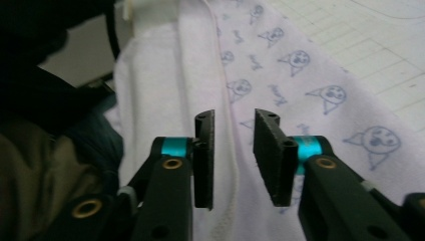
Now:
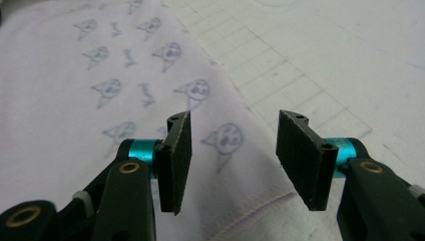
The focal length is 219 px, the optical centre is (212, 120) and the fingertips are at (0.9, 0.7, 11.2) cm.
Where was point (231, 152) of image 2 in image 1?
[388, 152]
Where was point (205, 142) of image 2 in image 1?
[349, 141]
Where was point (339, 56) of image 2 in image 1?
out of view
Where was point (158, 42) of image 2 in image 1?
[283, 50]
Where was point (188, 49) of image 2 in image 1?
[318, 57]
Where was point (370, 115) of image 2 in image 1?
out of view
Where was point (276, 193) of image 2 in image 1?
out of view
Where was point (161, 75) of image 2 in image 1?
[290, 79]
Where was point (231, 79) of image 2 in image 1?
[368, 87]
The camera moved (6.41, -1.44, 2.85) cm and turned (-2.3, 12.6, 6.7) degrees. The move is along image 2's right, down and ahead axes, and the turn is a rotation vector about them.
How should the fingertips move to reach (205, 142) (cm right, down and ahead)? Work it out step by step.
Same point in image 1: (349, 141)
Lens distortion: small
Without the rotation = (349, 141) rotated by (2.3, -12.6, -6.7) degrees = (290, 119)
Shift in x = 290 - 205 = 85 px
Pixels from centre = 290 - 212 = 78 px
Depth = (focal length · move right - pixels from centre · move ahead) / shift = (219 · 6.41 - 78 · 2.85) / 85 = (1403.79 - 222.3) / 85 = 1181.49 / 85 = 13.9 cm
Right of the camera = (x - centre x) · depth / focal length = (205 - 212) · 13.9 / 219 = -0.4 cm
Down from the camera = (y - centre y) · depth / focal length = (142 - 120) · 13.9 / 219 = 1.4 cm
From the fingertips = (right, down, depth) - fingertips = (-0.4, 1.4, 13.9) - (0.9, 0.7, 11.2) = (-1.3, 0.7, 2.7) cm
Between the fingers? no
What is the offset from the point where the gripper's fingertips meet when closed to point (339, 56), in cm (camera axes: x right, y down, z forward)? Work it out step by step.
Same point in image 1: out of view, so can't triangulate
Depth ≈ 16.3 cm
Right of the camera ≈ 9.6 cm
Down from the camera ≈ -4.8 cm
From the fingertips = (right, down, depth) - fingertips = (9.6, -4.8, 16.3) - (0.9, 0.7, 11.2) = (8.7, -5.5, 5.1) cm
Between the fingers? no
